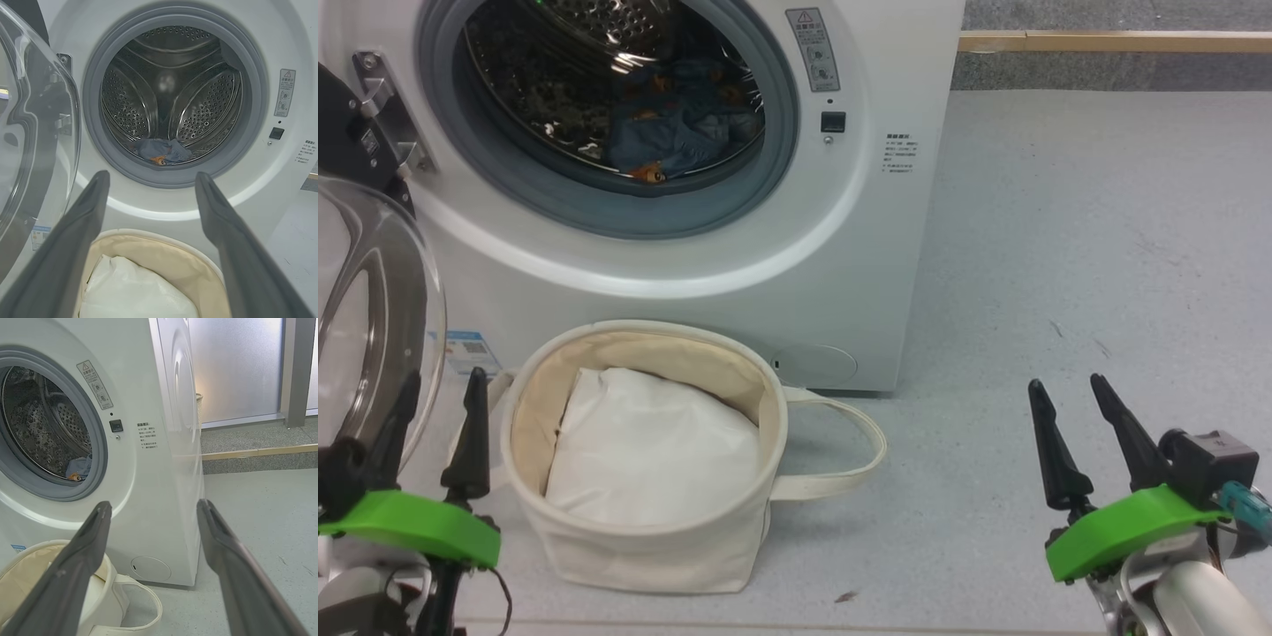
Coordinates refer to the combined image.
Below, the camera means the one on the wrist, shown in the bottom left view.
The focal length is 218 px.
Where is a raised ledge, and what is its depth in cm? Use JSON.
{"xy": [314, 454], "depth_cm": 98.6}
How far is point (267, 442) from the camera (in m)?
1.08
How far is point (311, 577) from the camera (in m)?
0.58
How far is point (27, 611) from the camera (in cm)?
5.6
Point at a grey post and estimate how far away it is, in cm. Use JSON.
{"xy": [297, 367], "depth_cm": 102.1}
